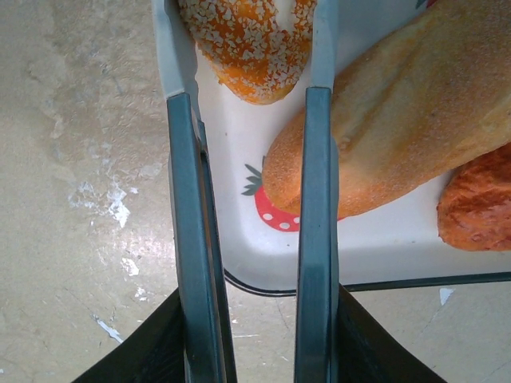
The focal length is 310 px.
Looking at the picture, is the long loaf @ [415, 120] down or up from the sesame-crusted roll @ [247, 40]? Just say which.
Down
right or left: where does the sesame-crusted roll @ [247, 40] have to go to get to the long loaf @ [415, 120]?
Right
